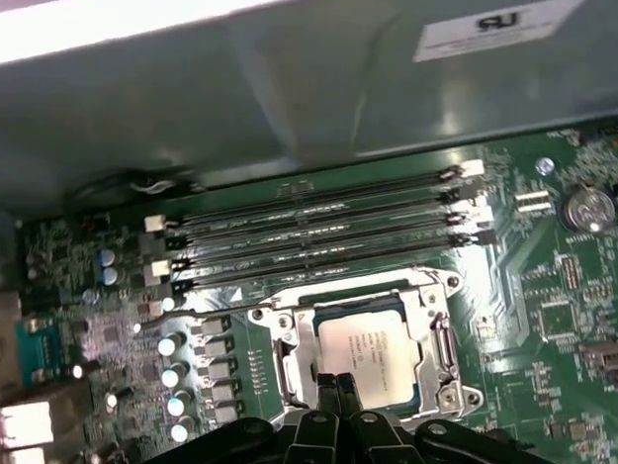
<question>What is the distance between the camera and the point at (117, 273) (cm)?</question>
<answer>about 18.8cm</answer>
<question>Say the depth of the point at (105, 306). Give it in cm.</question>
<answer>about 19.4cm</answer>
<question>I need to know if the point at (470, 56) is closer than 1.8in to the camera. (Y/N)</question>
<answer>N</answer>
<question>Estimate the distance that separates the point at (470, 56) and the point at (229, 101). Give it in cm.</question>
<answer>about 6.0cm</answer>
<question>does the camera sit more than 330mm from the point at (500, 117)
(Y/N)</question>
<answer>N</answer>
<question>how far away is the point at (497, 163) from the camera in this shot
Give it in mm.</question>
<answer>about 186mm</answer>
